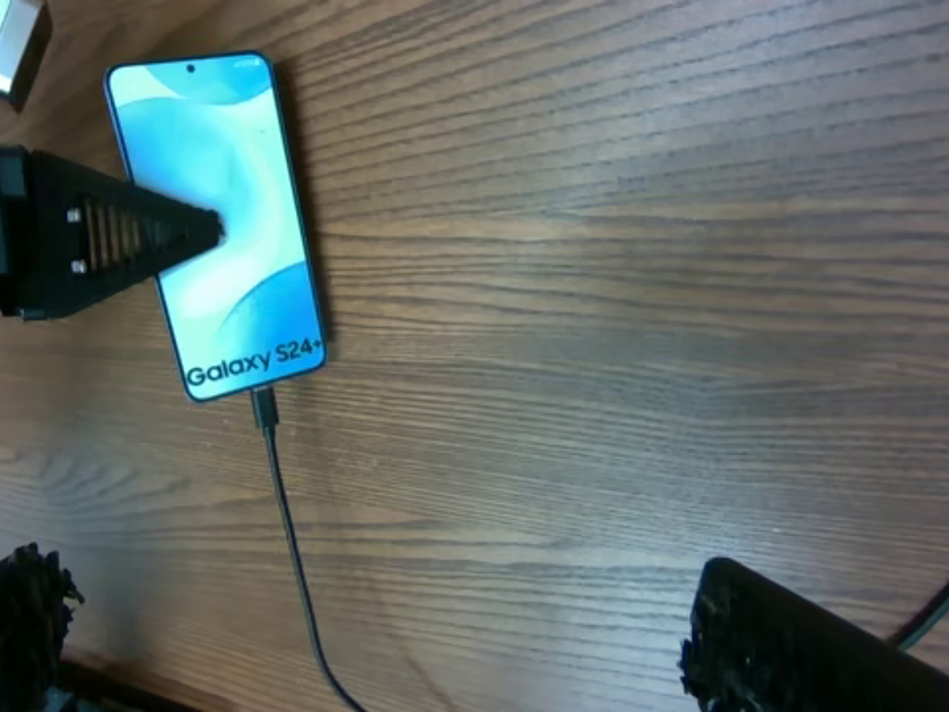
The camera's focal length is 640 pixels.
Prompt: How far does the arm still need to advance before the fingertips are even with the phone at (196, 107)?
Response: Still 23.5 cm.

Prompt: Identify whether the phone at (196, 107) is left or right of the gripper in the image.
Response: The answer is left.

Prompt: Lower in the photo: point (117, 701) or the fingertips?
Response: In the photo, point (117, 701) appears lower than the fingertips.

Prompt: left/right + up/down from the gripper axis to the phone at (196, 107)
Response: It's 8.7 cm left and 5.2 cm up in the gripper's frame.

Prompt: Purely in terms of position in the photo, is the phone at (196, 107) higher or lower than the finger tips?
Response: The phone at (196, 107) is higher in the photo.

